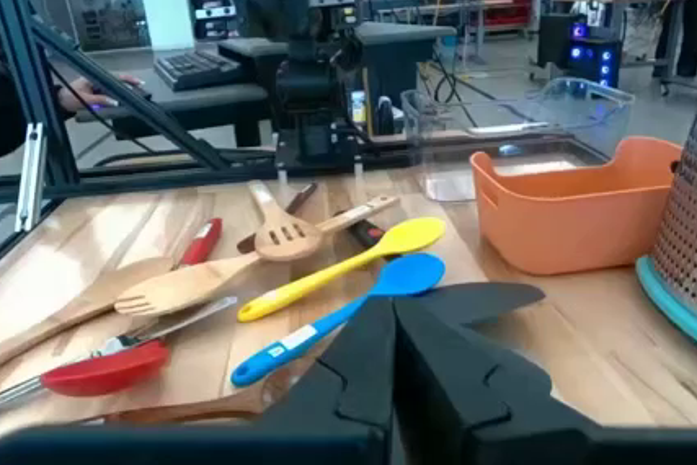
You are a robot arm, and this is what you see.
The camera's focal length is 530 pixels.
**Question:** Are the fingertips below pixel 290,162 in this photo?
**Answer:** Yes.

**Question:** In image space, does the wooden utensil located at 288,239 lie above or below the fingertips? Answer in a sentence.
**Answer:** In the photo, the wooden utensil located at 288,239 is above the fingertips.

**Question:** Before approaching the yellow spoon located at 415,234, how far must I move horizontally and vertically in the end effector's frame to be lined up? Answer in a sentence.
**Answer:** To center the yellow spoon located at 415,234 on the tool axis, the gripper moves 5.6 centimeters right and 12.0 centimeters down.

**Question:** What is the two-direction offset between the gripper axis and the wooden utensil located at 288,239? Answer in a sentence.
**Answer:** The in-plane displacement from the gripper axis to the wooden utensil located at 288,239 amounts to 6.1 centimeters left and 12.7 centimeters down.

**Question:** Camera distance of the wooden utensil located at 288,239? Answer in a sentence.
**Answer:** The wooden utensil located at 288,239 lies at roughly 49.1 centimeters from the camera.

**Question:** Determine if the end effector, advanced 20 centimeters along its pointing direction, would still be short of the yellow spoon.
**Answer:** yes

